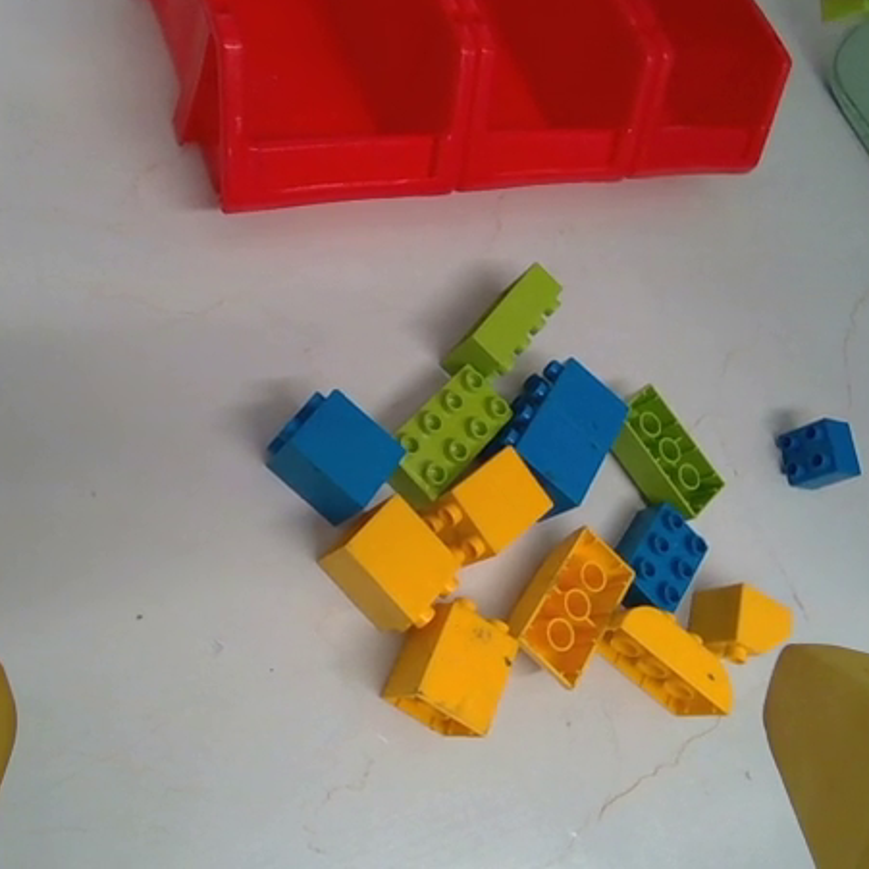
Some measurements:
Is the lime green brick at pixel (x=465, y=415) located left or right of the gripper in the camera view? right
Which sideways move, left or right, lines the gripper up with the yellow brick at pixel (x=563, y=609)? right
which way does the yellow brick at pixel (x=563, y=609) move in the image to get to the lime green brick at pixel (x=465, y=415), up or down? up
